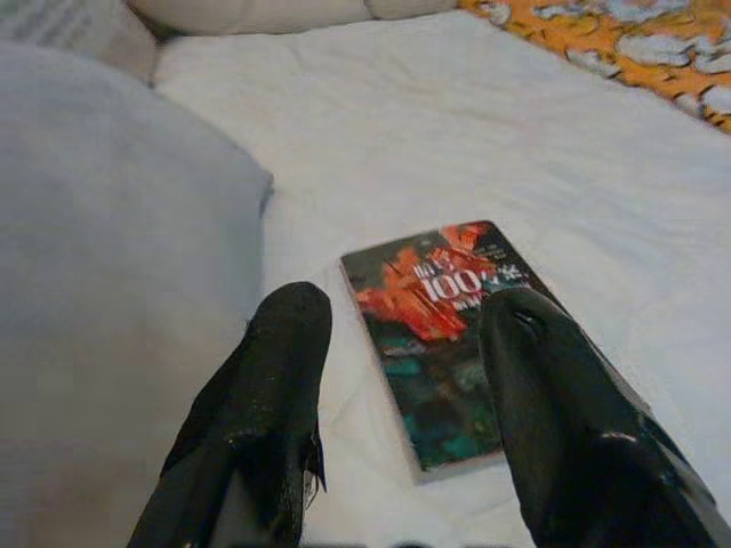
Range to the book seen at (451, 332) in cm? 32.7 cm
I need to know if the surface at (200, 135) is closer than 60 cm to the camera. yes
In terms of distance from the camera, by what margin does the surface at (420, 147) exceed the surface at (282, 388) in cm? 50.2 cm
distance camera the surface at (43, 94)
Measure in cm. 24.9 cm
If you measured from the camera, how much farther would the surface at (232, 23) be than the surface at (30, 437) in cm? 80.2 cm
